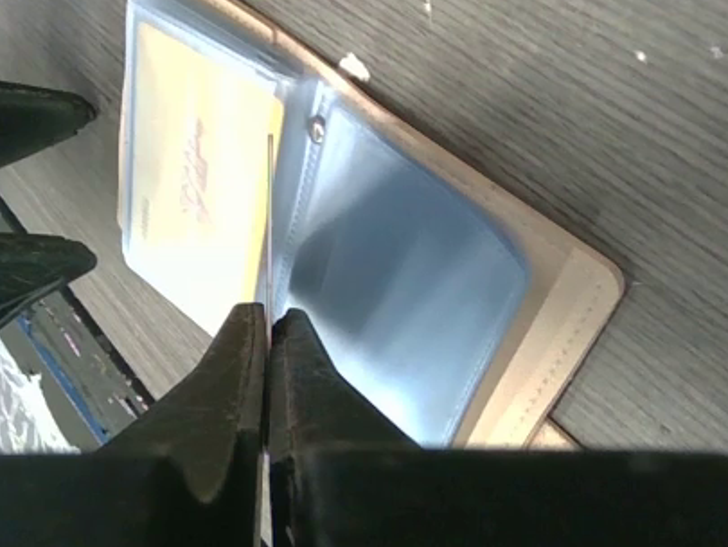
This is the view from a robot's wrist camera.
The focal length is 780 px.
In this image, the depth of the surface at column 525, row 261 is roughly 15.7 centimeters.
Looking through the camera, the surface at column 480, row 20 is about 14.8 centimeters away.
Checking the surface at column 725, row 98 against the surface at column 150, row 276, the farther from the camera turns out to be the surface at column 150, row 276.
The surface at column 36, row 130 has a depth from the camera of 26.6 centimeters.
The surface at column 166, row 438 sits 8.3 centimeters from the camera.
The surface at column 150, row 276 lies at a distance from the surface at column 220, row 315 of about 3.3 centimeters.
